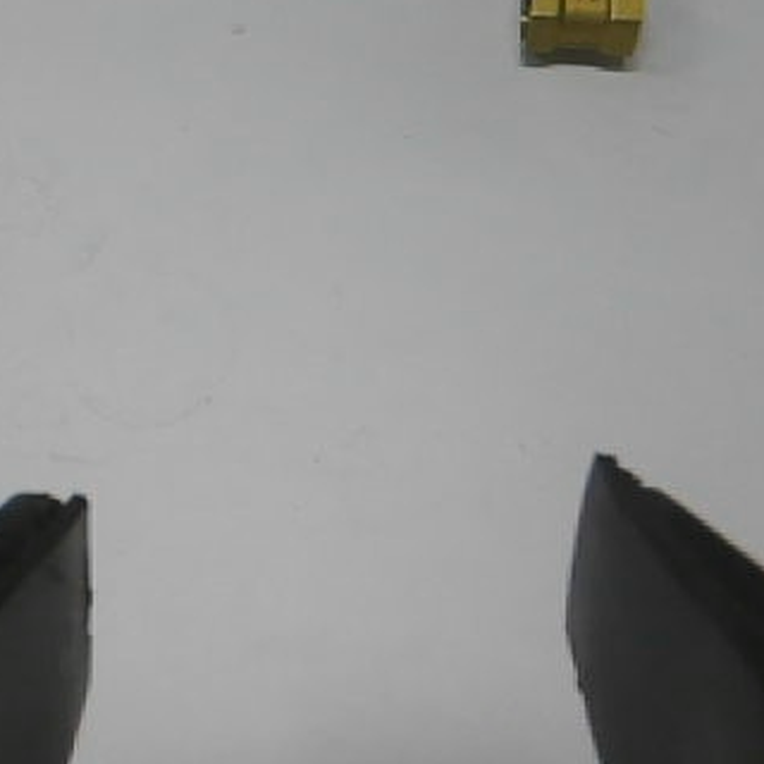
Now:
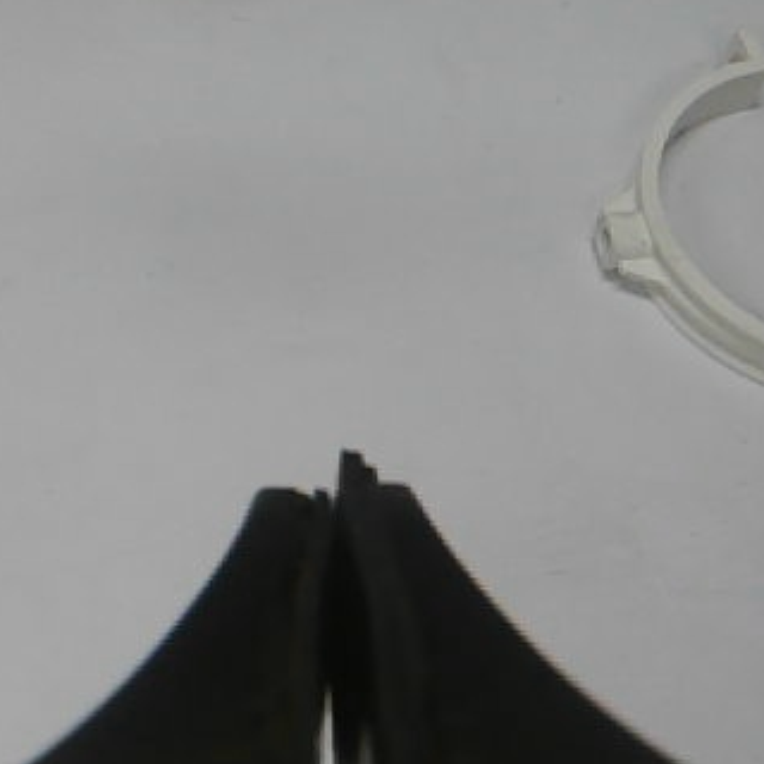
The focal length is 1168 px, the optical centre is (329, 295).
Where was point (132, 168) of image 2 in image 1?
[521, 310]
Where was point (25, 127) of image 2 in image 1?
[410, 238]
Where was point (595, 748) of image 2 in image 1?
on the gripper
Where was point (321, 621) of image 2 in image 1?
on the gripper
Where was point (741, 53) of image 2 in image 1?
out of view
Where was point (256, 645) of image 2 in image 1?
on the gripper
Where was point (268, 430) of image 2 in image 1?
hidden
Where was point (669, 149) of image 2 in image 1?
out of view
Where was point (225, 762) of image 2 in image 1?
on the gripper
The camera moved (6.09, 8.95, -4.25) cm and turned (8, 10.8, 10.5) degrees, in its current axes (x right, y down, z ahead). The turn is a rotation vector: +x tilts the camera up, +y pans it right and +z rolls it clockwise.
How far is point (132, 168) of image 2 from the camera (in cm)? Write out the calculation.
In image 1: (521, 310)
Lens distortion: small
With the camera's turn undone = (521, 310) rotated by (-8, -10.8, -10.5) degrees = (315, 458)
Parallax in y = 458 - 168 = 290 px
Pixels from centre = 458 - 295 = 163 px
Depth = (focal length * move down - pixels from centre * move ahead) / parallax = (1168 * 8.95 - 163 * (-4.25)) / 290 = (10453.6 - (-692.75)) / 290 = 11146.35 / 290 = 38.4 cm
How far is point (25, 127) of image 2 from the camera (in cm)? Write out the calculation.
In image 1: (410, 238)
Lens distortion: small
With the camera's turn undone = (410, 238) rotated by (-8, -10.8, -10.5) degrees = (193, 408)
Parallax in y = 408 - 127 = 281 px
Pixels from centre = 408 - 295 = 113 px
Depth = (focal length * move down - pixels from centre * move ahead) / parallax = (1168 * 8.95 - 113 * (-4.25)) / 281 = (10453.6 - (-480.25)) / 281 = 10933.85 / 281 = 38.9 cm
